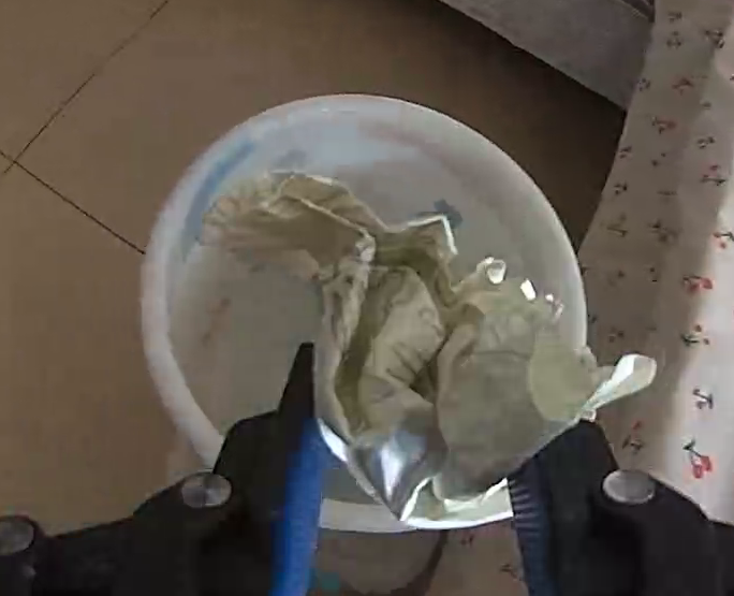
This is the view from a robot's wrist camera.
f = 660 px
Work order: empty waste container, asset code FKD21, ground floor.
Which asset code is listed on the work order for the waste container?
FKD21
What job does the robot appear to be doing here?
Dropping crumpled material into a bin
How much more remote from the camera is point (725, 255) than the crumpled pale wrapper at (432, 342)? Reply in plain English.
Roughly 186 mm farther from the camera.
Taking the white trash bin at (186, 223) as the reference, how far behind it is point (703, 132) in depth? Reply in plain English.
Looks like 76 mm.
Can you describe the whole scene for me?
Looking down, a dark gripper with blue inner pads is positioned over a round, whitish container on a brownish tiled floor. A crumpled, pale, partly shiny piece of material is between the jaws and over the container. On the right hangs a light fabric with a small red and dark cherry-like print.
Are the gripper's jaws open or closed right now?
Open, spread apart
